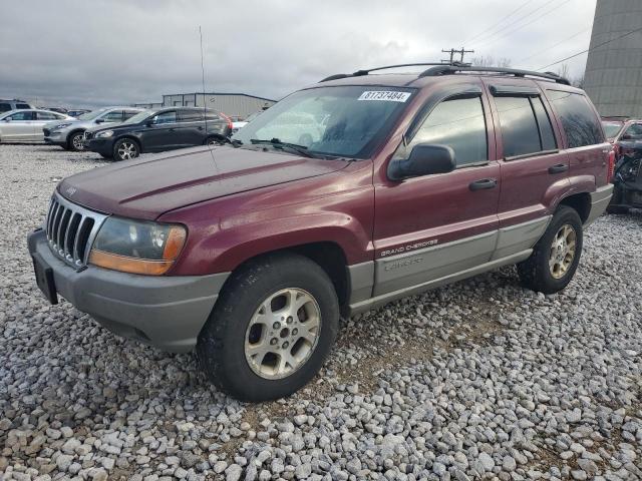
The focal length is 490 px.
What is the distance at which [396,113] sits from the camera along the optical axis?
10.3 feet

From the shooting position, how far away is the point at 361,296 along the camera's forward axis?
9.83ft

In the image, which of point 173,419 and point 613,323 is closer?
point 173,419

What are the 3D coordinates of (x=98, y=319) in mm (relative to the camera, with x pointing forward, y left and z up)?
(2477, 1120, -397)

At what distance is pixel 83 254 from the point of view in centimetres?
254

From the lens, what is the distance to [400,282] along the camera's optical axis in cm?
316

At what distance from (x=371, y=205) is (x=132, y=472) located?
5.99 ft

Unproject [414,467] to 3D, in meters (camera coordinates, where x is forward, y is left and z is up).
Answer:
(2.34, -0.45, -1.08)

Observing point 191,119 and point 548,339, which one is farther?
point 191,119

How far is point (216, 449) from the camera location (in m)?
2.41

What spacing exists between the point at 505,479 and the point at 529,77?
11.1 feet

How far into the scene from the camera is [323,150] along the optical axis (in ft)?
10.3

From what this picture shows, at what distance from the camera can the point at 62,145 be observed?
1652 centimetres

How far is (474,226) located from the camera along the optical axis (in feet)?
11.5

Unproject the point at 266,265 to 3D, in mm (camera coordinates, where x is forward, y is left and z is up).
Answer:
(2551, 284, -128)

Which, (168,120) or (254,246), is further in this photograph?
(168,120)

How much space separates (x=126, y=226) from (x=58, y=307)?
1.96m

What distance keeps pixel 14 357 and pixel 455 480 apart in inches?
109

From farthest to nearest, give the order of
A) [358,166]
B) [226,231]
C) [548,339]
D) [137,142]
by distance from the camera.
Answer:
1. [137,142]
2. [548,339]
3. [358,166]
4. [226,231]

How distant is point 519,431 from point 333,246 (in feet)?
4.63

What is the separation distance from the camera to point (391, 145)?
2.99 m

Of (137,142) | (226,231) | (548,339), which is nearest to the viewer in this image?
(226,231)

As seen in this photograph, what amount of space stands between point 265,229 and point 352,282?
704 mm
